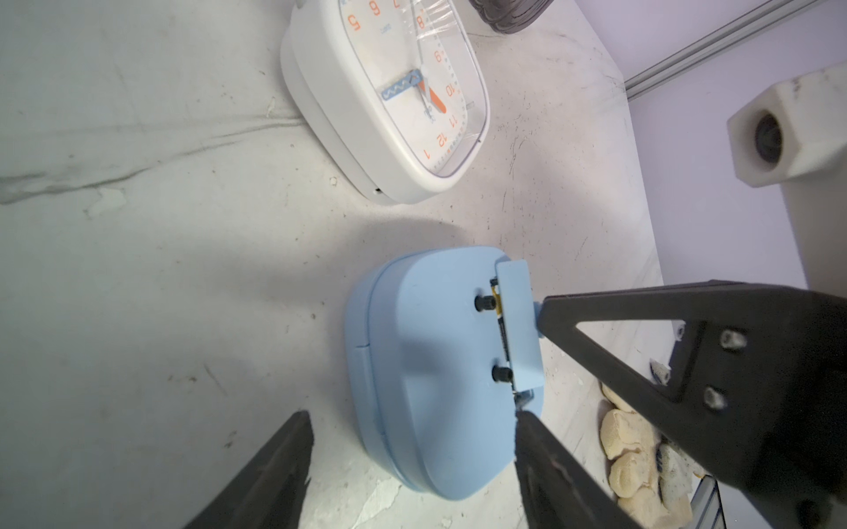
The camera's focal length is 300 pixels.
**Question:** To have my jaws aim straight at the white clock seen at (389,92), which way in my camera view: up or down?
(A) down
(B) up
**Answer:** (B) up

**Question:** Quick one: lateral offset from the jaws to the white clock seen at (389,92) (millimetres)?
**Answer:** 11 millimeters left

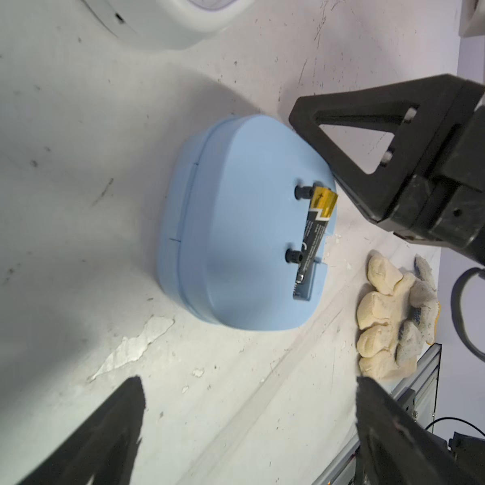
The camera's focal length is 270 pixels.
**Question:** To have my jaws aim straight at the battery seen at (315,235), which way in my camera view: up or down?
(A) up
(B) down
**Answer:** (A) up

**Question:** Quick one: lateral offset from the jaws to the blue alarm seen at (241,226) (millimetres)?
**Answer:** 5 millimeters left

